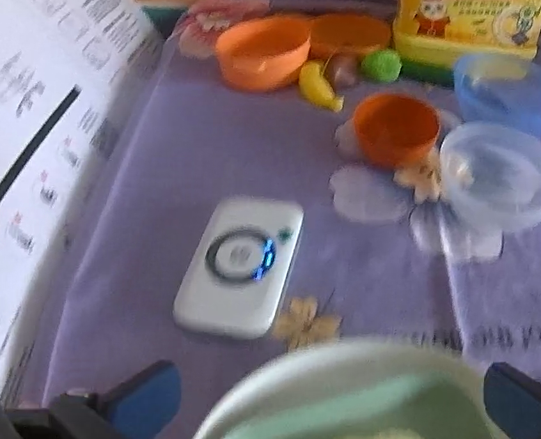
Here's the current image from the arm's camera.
Compare the small orange bowl at pixel (x=396, y=124) with the pale green bowl at pixel (x=358, y=415): which one is closer to the camera?
Answer: the pale green bowl
Please tell me the depth of the toy banana at pixel (x=318, y=90) as seen from the camera.
Answer: approximately 40.9 cm
Tell me the distance between the green ball at pixel (x=380, y=64) and the toy banana at pixel (x=318, y=90).
Answer: approximately 7.0 cm
